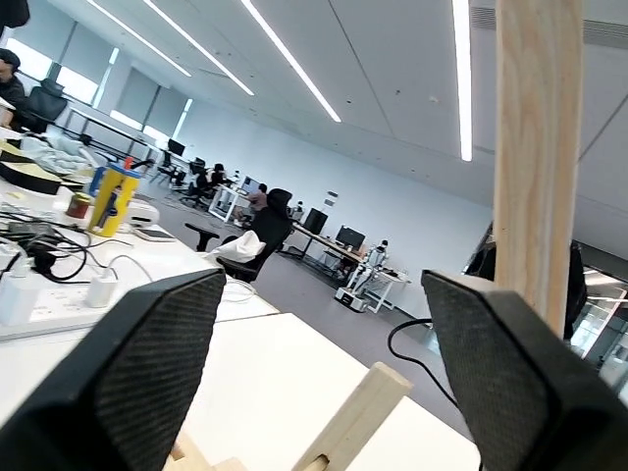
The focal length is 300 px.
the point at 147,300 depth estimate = 6.3 cm
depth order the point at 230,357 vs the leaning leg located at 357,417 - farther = the point at 230,357
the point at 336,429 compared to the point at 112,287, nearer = the point at 336,429
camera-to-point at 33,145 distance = 124.5 cm
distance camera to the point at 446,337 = 8.3 cm
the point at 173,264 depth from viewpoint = 91.7 cm
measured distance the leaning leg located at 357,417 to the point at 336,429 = 2.2 cm
